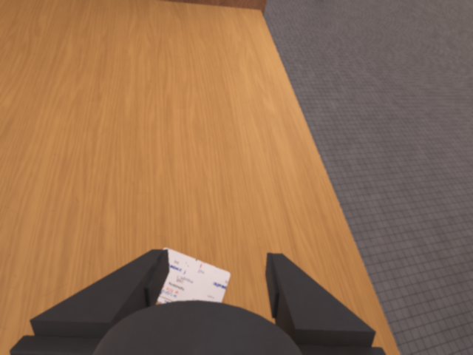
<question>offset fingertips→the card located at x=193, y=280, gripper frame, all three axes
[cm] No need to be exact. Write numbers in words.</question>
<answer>left by four centimetres, down by ten centimetres and forward by nine centimetres</answer>
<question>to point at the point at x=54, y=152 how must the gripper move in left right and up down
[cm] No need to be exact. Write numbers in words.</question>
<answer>left by twenty-four centimetres and up by three centimetres</answer>
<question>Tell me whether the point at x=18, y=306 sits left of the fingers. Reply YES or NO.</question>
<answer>YES</answer>
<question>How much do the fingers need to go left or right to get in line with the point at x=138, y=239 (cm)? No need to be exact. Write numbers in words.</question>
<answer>left by eleven centimetres</answer>
